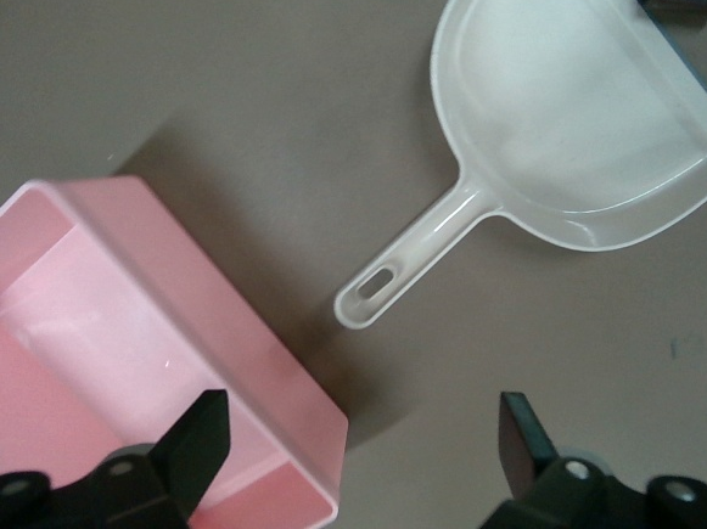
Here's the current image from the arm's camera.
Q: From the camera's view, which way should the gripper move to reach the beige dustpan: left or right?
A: right
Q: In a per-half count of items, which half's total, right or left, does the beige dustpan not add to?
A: left
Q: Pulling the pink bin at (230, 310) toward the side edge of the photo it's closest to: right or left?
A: left
